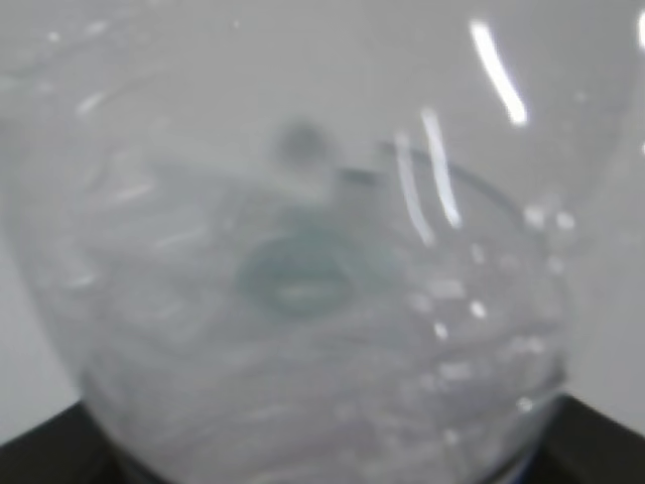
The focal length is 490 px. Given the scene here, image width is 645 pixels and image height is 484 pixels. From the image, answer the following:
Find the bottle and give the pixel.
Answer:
[301, 253]

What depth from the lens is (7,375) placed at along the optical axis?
0.309 m
